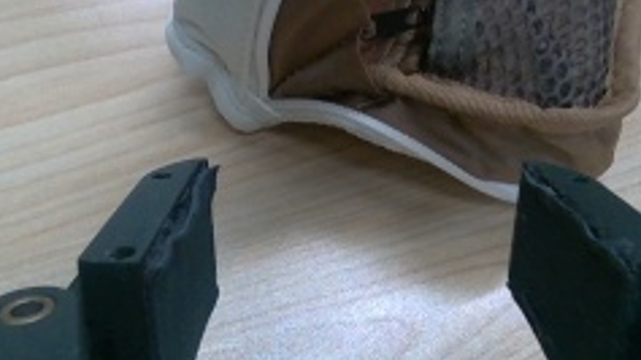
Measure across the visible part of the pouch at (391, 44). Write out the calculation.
True span ≈ 12.7 cm
Opposite edges: (169, 44), (639, 44)
Apparent span = 639 − 169 = 470 px
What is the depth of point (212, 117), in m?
0.17
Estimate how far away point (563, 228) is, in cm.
8.8
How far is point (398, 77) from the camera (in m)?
0.14
